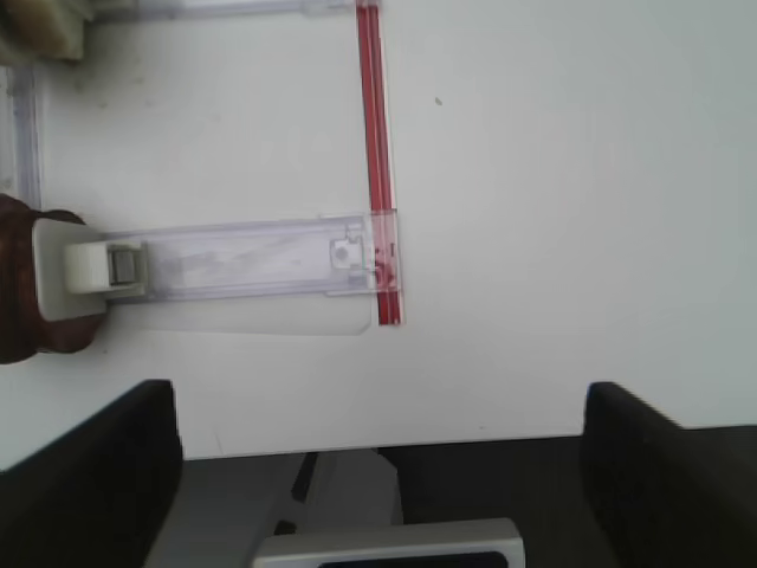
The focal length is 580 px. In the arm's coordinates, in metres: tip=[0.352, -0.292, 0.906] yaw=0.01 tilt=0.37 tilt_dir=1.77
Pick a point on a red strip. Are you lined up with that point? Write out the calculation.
Red strip: at (369, 34)
Where the gripper would land: (402, 332)
Offset right in the picture: about -0.017 m
Offset up in the picture: about 0.140 m
Picture right, in the arm's axes = (cos(yaw), sin(yaw)) = (cos(0.01), sin(0.01)) = (1.000, 0.010)
Picture up, in the arm's axes = (-sin(yaw), cos(yaw)) = (-0.010, 1.000)
Move = offset right * picture right + offset up * picture up = -0.017 * (1.000, 0.010) + 0.140 * (-0.010, 1.000) = (-0.018, 0.140) m
Target = tip + move = (0.352, -0.292) + (-0.018, 0.140) = (0.334, -0.152) m
Distance to move = sqrt((-0.018)^2 + 0.140^2) = 0.141 m
Lined up (within 0.02 m)? 0.141 >= 0.02, so no
